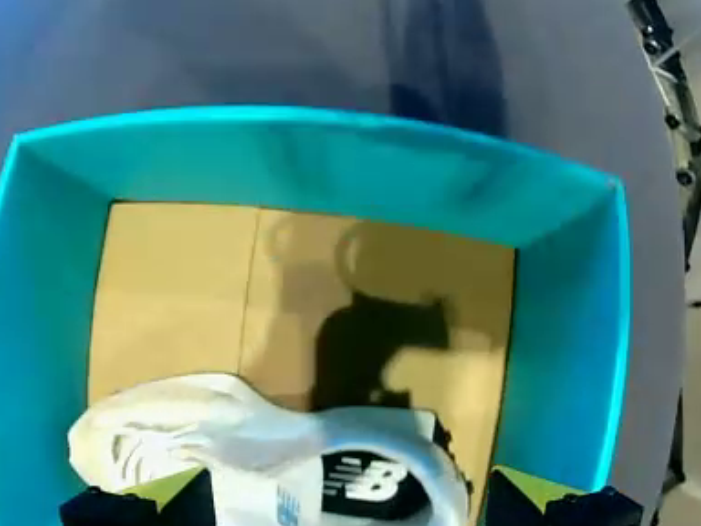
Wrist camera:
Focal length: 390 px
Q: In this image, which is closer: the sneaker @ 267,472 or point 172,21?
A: sneaker @ 267,472
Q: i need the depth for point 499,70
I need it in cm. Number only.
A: 34.9
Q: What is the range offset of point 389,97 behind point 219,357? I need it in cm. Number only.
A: 5.3
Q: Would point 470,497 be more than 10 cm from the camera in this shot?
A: yes
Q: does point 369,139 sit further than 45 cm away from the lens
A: no
